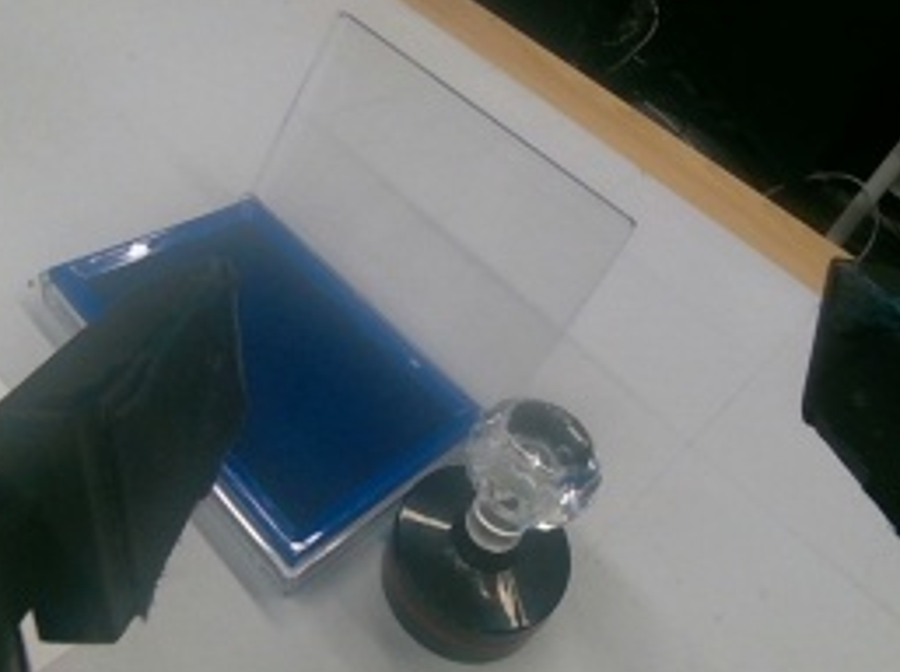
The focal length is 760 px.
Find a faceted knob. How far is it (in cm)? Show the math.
Pixel: (530, 449)
Edge pixels: (471, 476), (600, 476)
Span in pixels = 600 - 471 = 129 px
Actual span ~ 3.2 cm
Depth = focal length * actual span / span in pixels = 760 * 3.2 / 129 = 18.9 cm
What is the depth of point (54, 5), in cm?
40.0
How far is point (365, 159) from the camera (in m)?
0.282
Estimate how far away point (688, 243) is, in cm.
40.2
